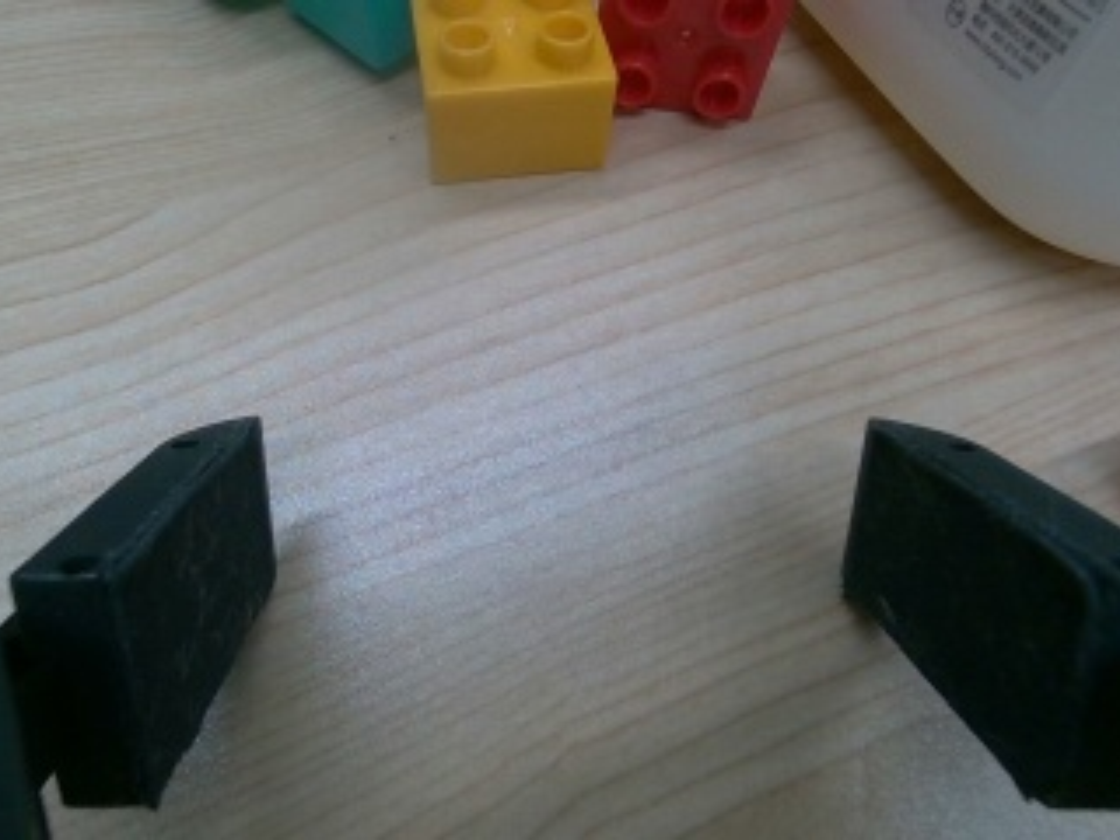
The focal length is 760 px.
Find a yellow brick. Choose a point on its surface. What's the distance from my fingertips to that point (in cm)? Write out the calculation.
Where the fingertips would meet: at (552, 471), depth ≈ 11.4 cm
Yellow brick: at (516, 57), depth ≈ 12.4 cm
Forward = object depth - fingertip depth = 12.4 - 11.4 = 1.0 cm
Right of the fingertips ≈ -0.5 cm
Down from the fingertips ≈ -6.7 cm
Total distance = √(forward² + right² + down²) = √(1.0² + (-0.5)² + (-6.7)²) = 6.8 cm
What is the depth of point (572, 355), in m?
0.119
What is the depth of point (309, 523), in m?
0.106
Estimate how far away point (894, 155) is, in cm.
14.1
